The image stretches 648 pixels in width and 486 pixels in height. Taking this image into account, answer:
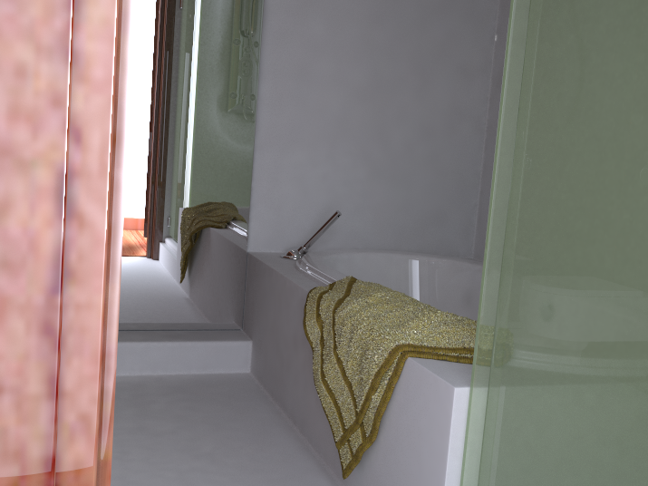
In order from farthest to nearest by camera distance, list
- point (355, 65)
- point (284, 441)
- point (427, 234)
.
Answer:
point (427, 234) → point (355, 65) → point (284, 441)

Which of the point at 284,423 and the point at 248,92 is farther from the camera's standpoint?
the point at 248,92

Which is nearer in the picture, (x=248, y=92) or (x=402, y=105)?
(x=248, y=92)

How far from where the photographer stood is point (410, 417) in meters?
1.81

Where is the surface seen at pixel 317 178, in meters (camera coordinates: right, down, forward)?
(-0.03, -0.27, 3.33)

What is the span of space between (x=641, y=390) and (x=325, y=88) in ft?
7.53

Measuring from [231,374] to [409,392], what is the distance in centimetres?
141

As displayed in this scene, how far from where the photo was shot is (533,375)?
147 cm

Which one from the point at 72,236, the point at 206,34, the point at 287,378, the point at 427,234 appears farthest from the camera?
the point at 427,234

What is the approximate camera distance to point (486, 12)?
347 cm

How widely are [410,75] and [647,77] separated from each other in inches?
87.9

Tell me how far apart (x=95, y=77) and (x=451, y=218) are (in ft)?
10.5

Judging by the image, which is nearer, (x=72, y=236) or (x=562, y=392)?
(x=72, y=236)

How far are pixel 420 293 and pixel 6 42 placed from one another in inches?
117

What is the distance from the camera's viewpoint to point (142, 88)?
119 inches

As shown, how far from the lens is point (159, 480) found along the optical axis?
84.2 inches

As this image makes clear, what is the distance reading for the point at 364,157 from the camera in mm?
3384

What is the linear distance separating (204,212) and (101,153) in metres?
2.75

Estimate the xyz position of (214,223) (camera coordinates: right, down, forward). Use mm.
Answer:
(-434, -77, 3195)

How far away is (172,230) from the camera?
3144 mm

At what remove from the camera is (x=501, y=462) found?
156cm

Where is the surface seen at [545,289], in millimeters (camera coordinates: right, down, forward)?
(400, 84, 1446)

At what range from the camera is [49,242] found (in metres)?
0.44
